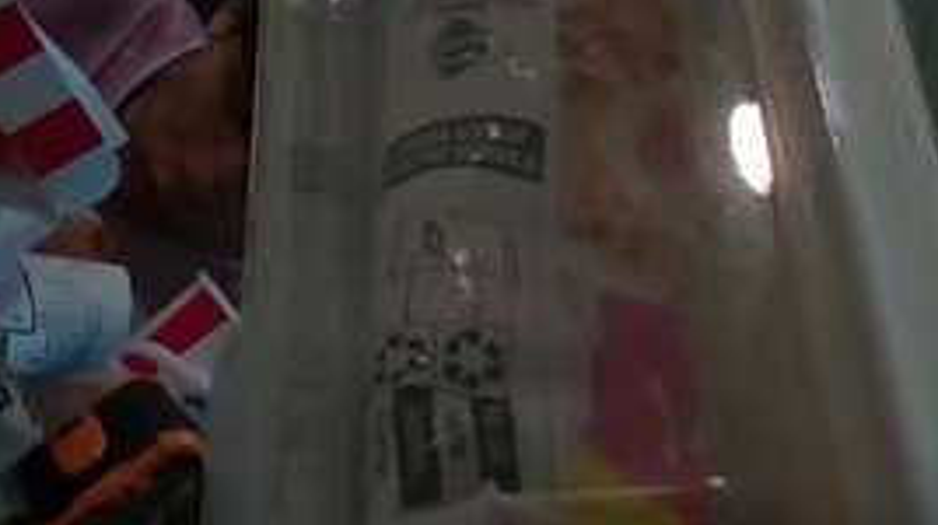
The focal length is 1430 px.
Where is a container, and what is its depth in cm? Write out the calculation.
Location: (586, 288)
Edge pixels: (231, 348), (932, 139)
Apparent span = √((932 - 231)² + (348 - 139)²) = 731 px
True span ≈ 5.2 cm
Depth = focal length × true span / apparent span = 1430 × 5.2 / 731 = 10.2 cm
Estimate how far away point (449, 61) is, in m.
0.129
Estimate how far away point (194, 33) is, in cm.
95.6
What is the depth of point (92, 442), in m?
0.545
